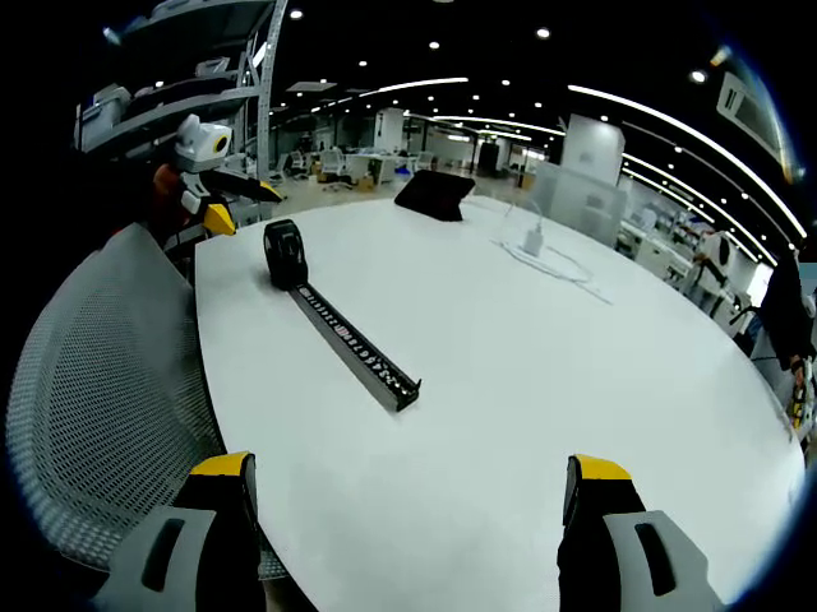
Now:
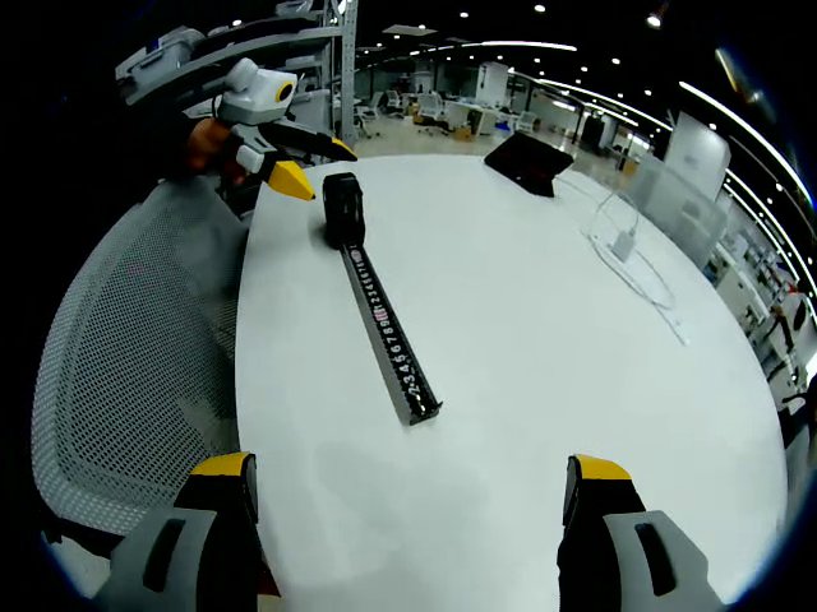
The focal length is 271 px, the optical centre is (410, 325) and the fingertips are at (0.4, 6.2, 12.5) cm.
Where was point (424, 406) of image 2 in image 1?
[405, 390]
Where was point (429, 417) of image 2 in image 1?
[413, 400]
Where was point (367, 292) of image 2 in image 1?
[323, 317]
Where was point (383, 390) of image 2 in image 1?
[362, 389]
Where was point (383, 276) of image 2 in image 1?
[334, 303]
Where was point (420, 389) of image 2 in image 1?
[396, 378]
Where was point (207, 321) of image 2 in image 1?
[170, 360]
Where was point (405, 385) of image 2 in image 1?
[382, 379]
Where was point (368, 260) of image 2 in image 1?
[317, 293]
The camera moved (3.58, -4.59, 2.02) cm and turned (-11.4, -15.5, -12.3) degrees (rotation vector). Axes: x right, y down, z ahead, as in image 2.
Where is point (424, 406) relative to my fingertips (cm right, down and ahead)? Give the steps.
In image 1: (405, 390)
Lens distortion: small
Without the rotation = (405, 390) rotated by (11.4, 15.5, 12.3) degrees = (470, 341)
Shift in y = 341 - 406 = -65 px
Pixels from centre = 341 - 325 = 16 px
Depth = (focal length · move down - pixels from centre · move ahead) / shift = (271 · (-4.59) - 16 · 2.02) / (-65) = (-1243.89 - 32.32) / (-65) = -1276.21 / (-65) = 19.6 cm
Right of the camera ≈ 1.0 cm
Down from the camera ≈ 6.1 cm
Offset = (right, down, depth) - fingertips = (1.0, 6.1, 19.6) - (0.4, 6.2, 12.5) = (0.6, -0.1, 7.1) cm
If I closed now, would that point be between the fingertips? no
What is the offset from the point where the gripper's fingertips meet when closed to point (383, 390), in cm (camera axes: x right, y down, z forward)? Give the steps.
In image 1: (362, 389)
Lens distortion: small
Without the rotation = (362, 389) rotated by (11.4, 15.5, 12.3) degrees = (429, 330)
Shift in y = 330 - 390 = -60 px
Pixels from centre = 330 - 325 = 5 px
Depth = (focal length · move down - pixels from centre · move ahead) / shift = (271 · (-4.59) - 5 · 2.02) / (-60) = (-1243.89 - 10.1) / (-60) = -1253.99 / (-60) = 20.9 cm
Right of the camera ≈ -2.1 cm
Down from the camera ≈ 5.2 cm
Offset = (right, down, depth) - fingertips = (-2.1, 5.2, 20.9) - (0.4, 6.2, 12.5) = (-2.5, -1.0, 8.4) cm
If I closed now, would that point be between the fingertips? no
